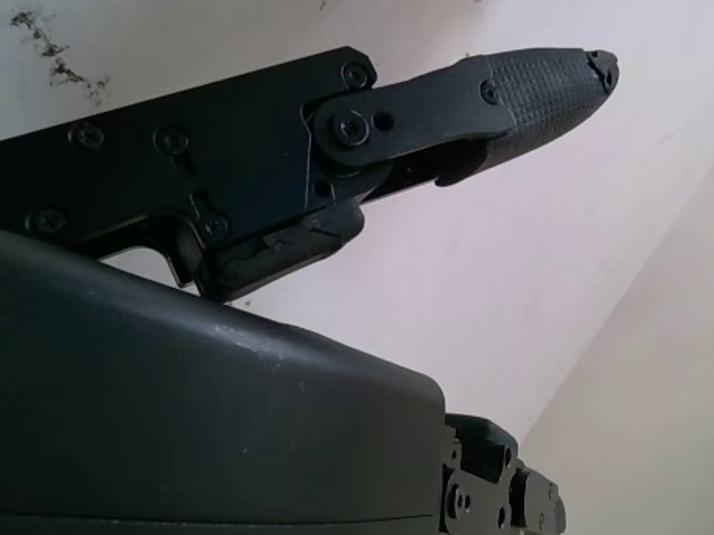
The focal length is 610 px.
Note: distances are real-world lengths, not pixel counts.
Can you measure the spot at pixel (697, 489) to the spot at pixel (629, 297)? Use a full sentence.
The Euclidean distance from the spot at pixel (697, 489) to the spot at pixel (629, 297) measures 26.3 centimetres.
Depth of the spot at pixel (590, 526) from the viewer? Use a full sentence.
Seen from the camera, the spot at pixel (590, 526) lies at a depth of 75.8 centimetres.
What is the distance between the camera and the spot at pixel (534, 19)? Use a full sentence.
In this image, the depth of the spot at pixel (534, 19) is roughly 29.2 centimetres.
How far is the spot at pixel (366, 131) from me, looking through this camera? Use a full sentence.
The distance between the camera and the spot at pixel (366, 131) comes out to 9.0 centimetres.
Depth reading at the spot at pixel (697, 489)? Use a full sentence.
The spot at pixel (697, 489) has a depth from the camera of 76.1 centimetres.
